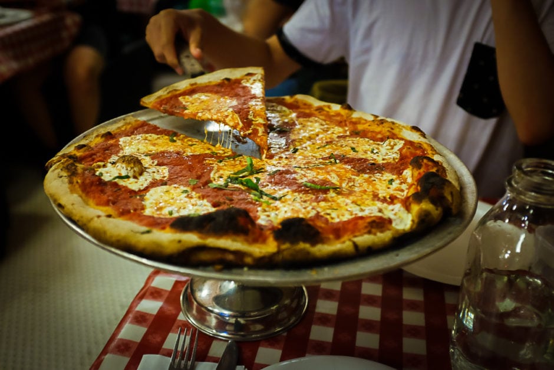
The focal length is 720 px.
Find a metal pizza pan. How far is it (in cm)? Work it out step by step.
Pixel: (312, 271)
Opposite edges: (55, 206), (453, 239)
Size in pixels = √((453 - 55)² + (239 - 206)²) = 399 px
Actual size ≈ 33.0 cm
Distance = focal length · actual size / size in pixels = 720 · 33.0 / 399 = 59.5 cm
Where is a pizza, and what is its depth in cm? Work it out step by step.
Pixel: (256, 195)
Opposite edges: (46, 192), (459, 183)
Size in pixels = √((459 - 46)² + (192 - 183)²) = 413 px
Actual size ≈ 39.6 cm
Distance = focal length · actual size / size in pixels = 720 · 39.6 / 413 = 69.0 cm
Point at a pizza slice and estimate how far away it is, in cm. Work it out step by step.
Pixel: (219, 101)
Opposite edges: (142, 98), (264, 107)
Size in pixels = √((264 - 142)² + (107 - 98)²) = 122 px
Actual size ≈ 14.9 cm
Distance = focal length · actual size / size in pixels = 720 · 14.9 / 122 = 87.9 cm
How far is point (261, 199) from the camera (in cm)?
67.0
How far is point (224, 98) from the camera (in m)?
0.896
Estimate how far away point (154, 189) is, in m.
0.691
